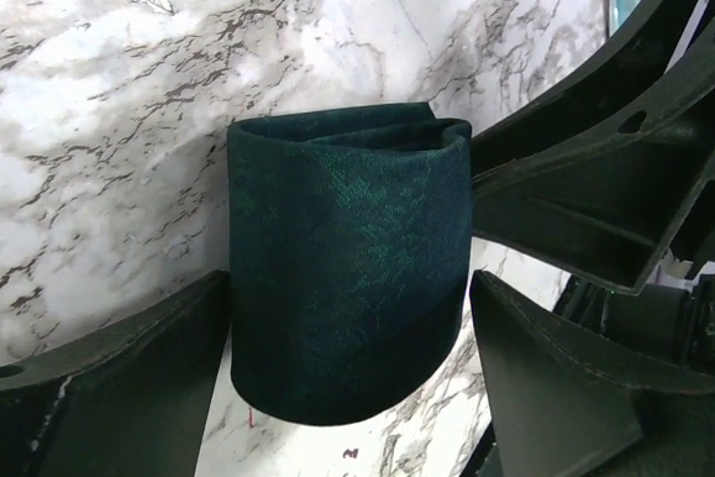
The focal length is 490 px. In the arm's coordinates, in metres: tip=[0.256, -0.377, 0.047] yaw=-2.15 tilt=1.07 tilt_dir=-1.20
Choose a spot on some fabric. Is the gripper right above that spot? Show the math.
Fabric: pixel (352, 199)
Spot straight below the gripper: (350, 282)
Gap right in the picture ≈ -0.020 m
Gap up in the picture ≈ 0.027 m
Picture right, in the arm's axes = (cos(yaw), sin(yaw)) = (cos(-2.15), sin(-2.15)) = (-0.547, -0.837)
Picture up, in the arm's axes = (-sin(yaw), cos(yaw)) = (0.837, -0.547)
Move = gap right * picture right + gap up * picture up = -0.020 * (-0.547, -0.837) + 0.027 * (0.837, -0.547) = (0.034, 0.002) m
New position = tip + move = (0.256, -0.377) + (0.034, 0.002) = (0.290, -0.375) m
Distance to move = sqrt(0.034^2 + 0.002^2) = 0.034 m
Lined up (within 0.02 m)? 0.034 >= 0.02, so no
